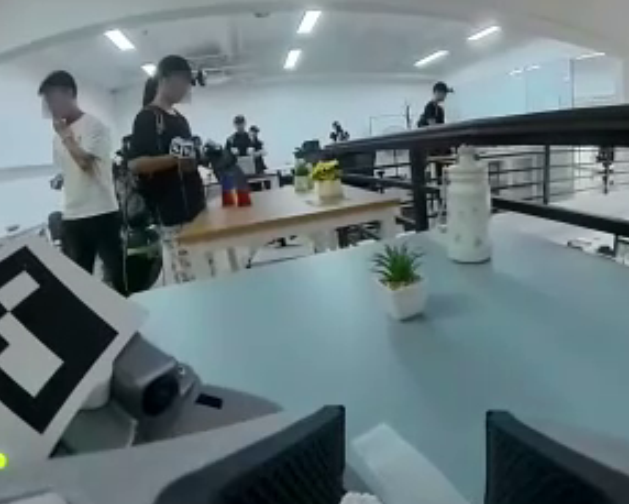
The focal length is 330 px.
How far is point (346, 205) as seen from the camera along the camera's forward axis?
1.284 m

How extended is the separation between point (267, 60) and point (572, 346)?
5.506m

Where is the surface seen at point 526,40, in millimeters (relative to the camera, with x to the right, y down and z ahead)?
(3006, -3276, 3835)

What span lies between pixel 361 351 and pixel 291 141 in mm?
5043

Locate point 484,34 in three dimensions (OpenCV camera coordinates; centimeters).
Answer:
(237.6, -334.7, 403.3)

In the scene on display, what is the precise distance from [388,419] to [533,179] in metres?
4.105

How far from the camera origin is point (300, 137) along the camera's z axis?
5.027 meters

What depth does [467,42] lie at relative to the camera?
419.6 cm

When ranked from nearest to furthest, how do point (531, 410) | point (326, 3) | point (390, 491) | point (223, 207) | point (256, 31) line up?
point (390, 491) → point (531, 410) → point (223, 207) → point (326, 3) → point (256, 31)

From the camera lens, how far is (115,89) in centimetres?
513.6

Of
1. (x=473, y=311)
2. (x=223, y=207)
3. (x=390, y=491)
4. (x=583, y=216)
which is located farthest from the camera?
(x=223, y=207)

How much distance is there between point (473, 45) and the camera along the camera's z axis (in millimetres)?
4177

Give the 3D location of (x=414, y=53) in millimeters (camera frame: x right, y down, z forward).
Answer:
(1361, -3001, 4422)

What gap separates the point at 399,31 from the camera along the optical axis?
14.146 ft

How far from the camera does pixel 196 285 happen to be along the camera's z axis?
65.0 centimetres

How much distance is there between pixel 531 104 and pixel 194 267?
4985 mm

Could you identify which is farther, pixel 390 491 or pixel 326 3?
pixel 326 3

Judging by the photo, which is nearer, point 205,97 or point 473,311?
point 473,311

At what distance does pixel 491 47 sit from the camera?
13.431 ft

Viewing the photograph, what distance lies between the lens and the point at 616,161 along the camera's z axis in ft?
10.549

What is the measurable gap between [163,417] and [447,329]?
30.2cm

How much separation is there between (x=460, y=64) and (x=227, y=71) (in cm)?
353.9

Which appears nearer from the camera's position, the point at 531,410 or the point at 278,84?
the point at 531,410
